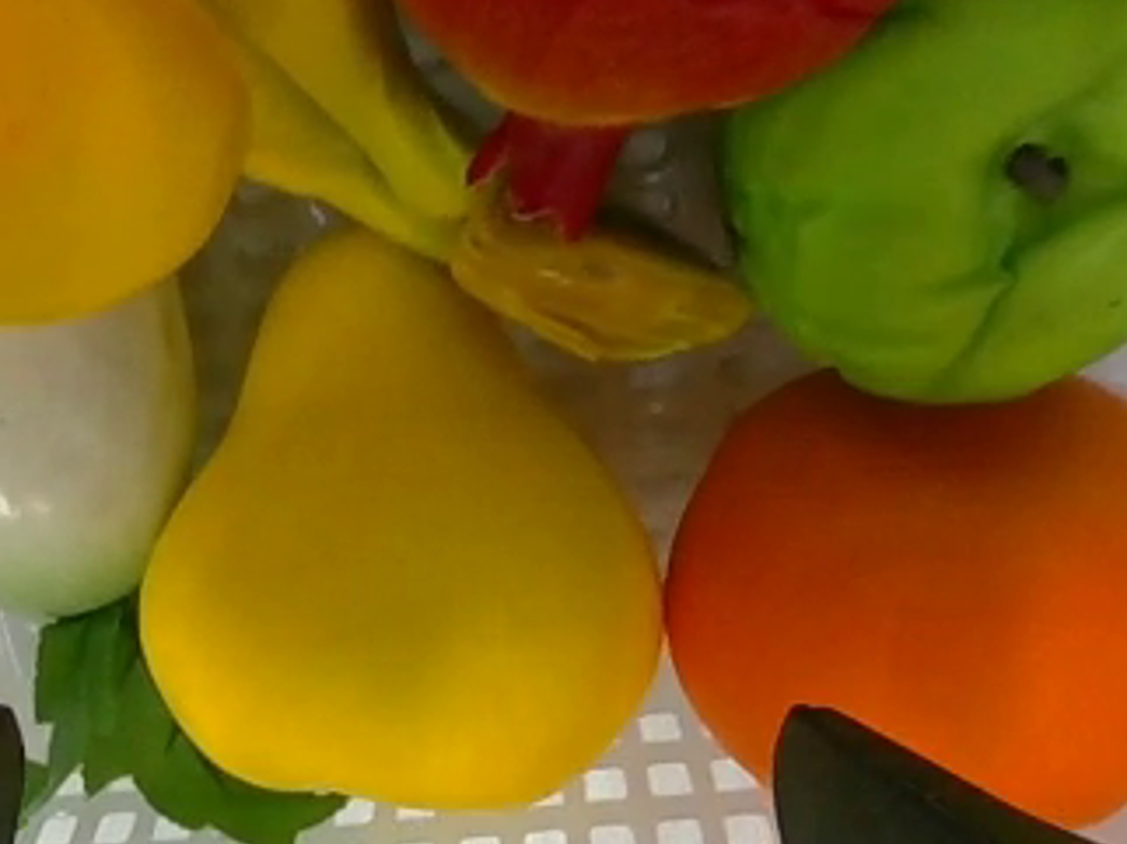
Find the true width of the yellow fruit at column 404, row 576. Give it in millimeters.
The yellow fruit at column 404, row 576: about 69 mm.
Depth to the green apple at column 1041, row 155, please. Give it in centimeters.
I'd say 15.0 cm.
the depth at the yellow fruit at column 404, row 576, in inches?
That's 7.0 in.
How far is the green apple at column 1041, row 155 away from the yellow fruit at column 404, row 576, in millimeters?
About 89 mm, straight-line.
